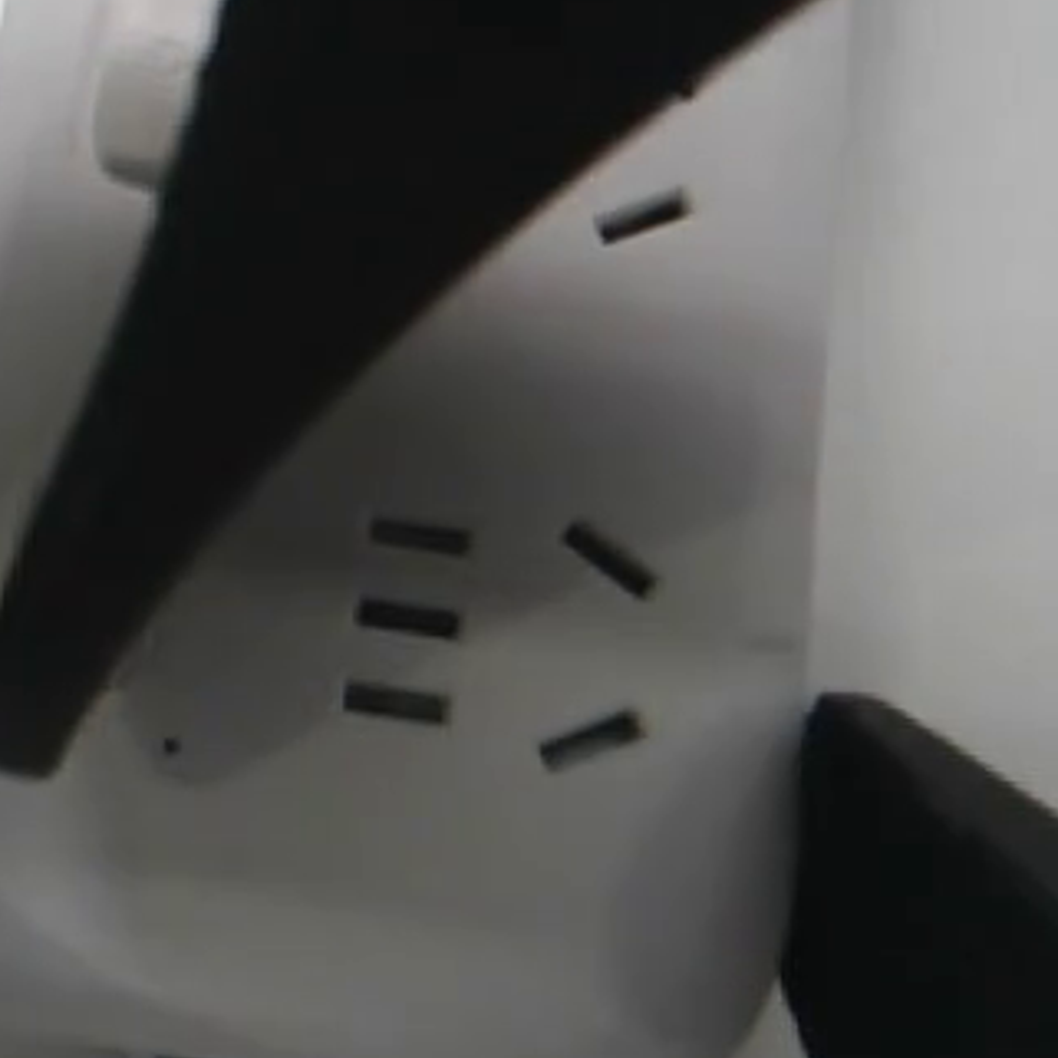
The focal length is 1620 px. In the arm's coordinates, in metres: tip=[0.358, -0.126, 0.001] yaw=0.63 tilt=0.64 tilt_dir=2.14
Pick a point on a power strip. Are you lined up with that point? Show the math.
Power strip: at (565, 858)
Spot straight below the gripper: (300, 892)
Gap right in the picture ≈ 0.017 m
Gap up in the picture ≈ 0.001 m
Picture right, in the arm's axes = (cos(yaw), sin(yaw)) = (cos(0.63), sin(0.63)) = (0.808, 0.589)
Picture up, in the arm's axes = (-sin(yaw), cos(yaw)) = (-0.589, 0.808)
Move = gap right × picture right + gap up × picture up = 0.017 × (0.808, 0.589) + 0.001 × (-0.589, 0.808) = (0.013, 0.011) m
Target = tip + move = (0.358, -0.126) + (0.013, 0.011) = (0.371, -0.115) m
Length of the move = √(0.013² + 0.011²) = 0.017 m
Lined up (within 0.02 m)? 0.017 < 0.02, so yes
